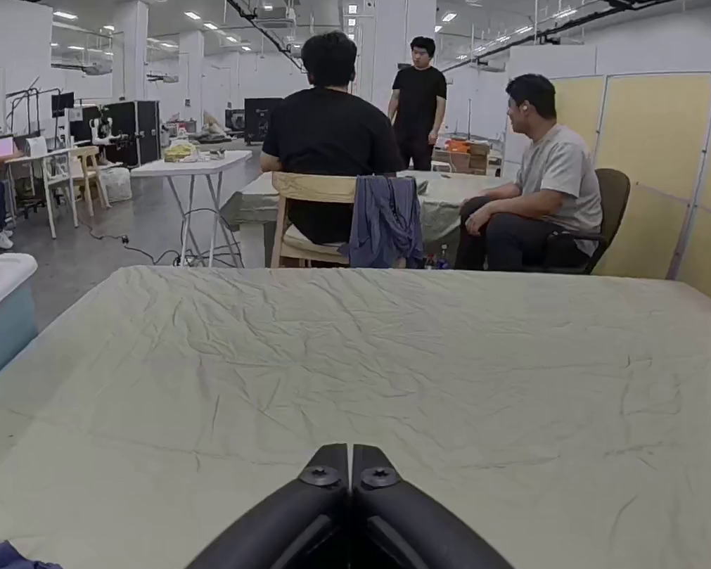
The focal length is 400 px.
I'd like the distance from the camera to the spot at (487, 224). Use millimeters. Around 1565 millimeters
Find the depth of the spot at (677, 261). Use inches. Around 61.4 inches
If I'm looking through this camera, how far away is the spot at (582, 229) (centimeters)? Around 147.2 centimeters
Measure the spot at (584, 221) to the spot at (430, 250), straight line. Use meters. Around 0.926 meters
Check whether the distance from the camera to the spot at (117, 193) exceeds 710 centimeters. No
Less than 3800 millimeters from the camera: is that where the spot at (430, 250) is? Yes
